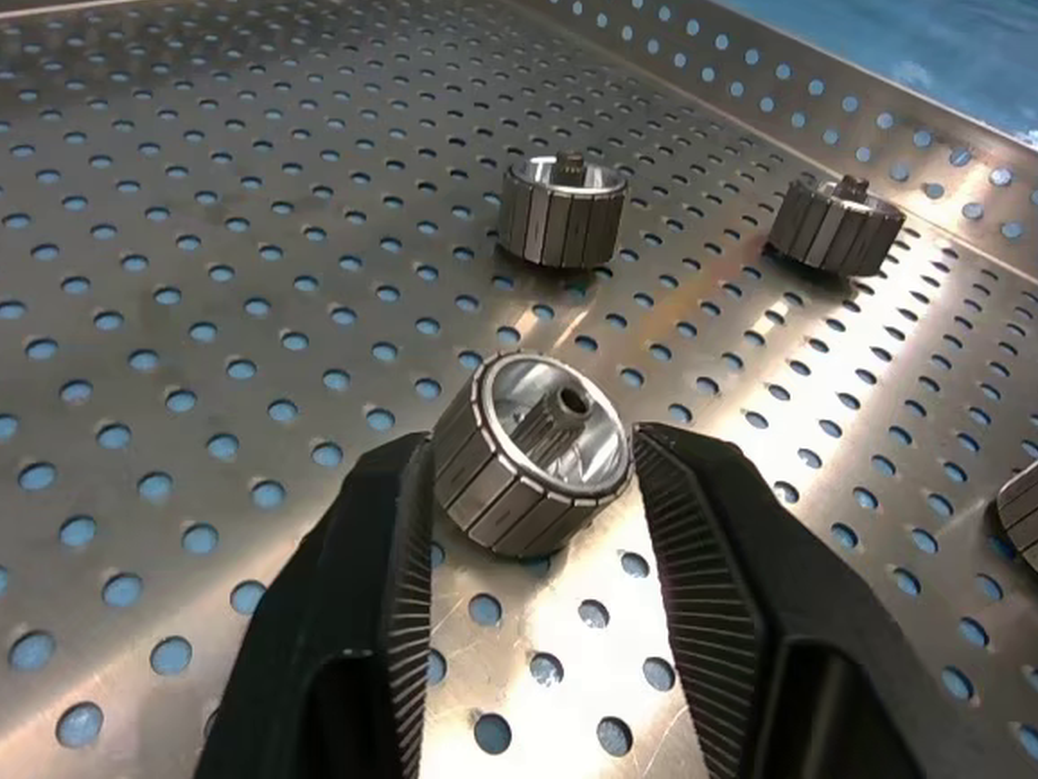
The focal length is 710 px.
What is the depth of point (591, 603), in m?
0.148
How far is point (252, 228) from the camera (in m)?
0.204
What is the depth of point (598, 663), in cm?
13.8
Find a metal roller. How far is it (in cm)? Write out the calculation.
Location: (532, 442)
Opposite edges: (457, 523), (594, 386)
Size in the image = sqrt((594 - 457)^2 + (523 - 386)^2) = 194 px
True size: about 4.0 cm
Distance = focal length * true size / size in the image = 710 * 4.0 / 194 = 14.6 cm
